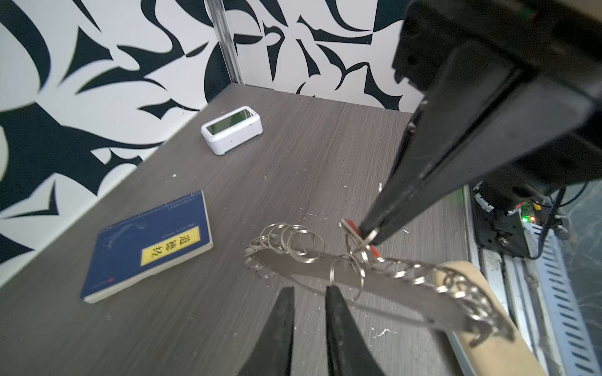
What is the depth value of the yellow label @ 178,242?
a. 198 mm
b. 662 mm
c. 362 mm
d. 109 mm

c

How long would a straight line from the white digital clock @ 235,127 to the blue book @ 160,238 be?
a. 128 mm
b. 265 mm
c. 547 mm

b

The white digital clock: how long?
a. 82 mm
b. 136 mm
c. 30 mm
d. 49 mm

b

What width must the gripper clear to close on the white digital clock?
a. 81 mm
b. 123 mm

a

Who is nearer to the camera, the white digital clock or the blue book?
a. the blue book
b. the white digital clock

a

